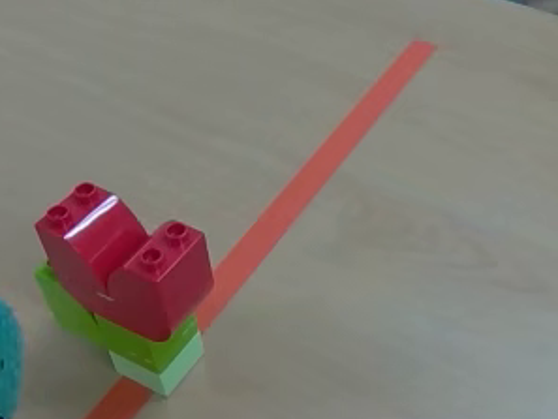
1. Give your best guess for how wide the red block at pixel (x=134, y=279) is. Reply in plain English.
The red block at pixel (x=134, y=279) has a width of 4.3 cm.
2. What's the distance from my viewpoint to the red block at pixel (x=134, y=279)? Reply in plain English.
Seen from the camera, the red block at pixel (x=134, y=279) lies at a depth of 29.1 cm.
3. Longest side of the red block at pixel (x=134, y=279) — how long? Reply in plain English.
The real-world length of the red block at pixel (x=134, y=279) comes to approximately 7.3 cm.
